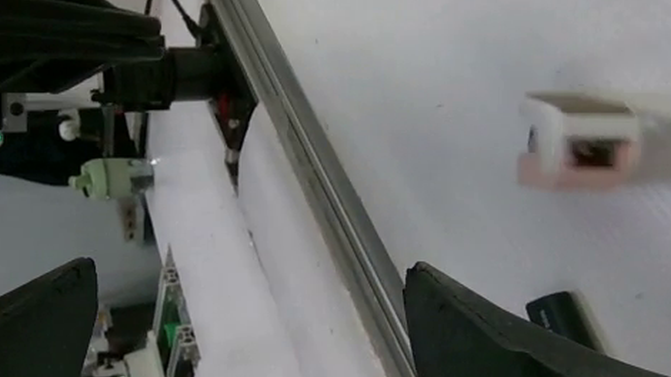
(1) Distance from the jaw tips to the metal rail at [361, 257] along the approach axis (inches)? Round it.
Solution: Around 6 inches forward.
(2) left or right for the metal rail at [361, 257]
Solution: Hmm, right.
